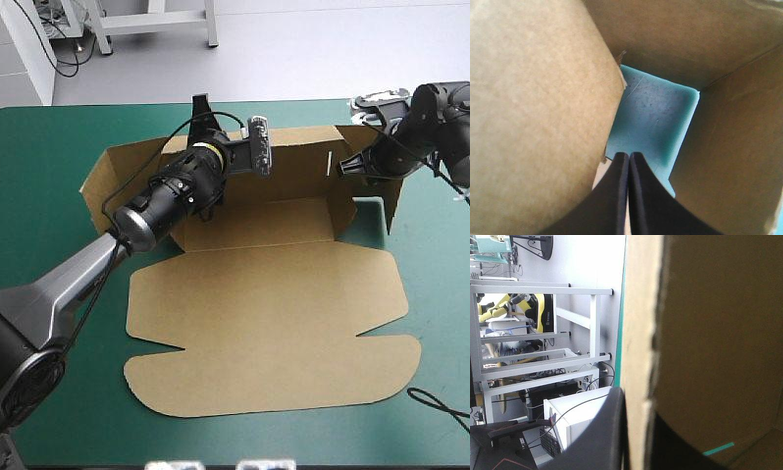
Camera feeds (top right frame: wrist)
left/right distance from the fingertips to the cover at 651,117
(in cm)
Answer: right by 2.7 centimetres
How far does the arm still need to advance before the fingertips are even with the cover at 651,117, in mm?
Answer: approximately 148 millimetres
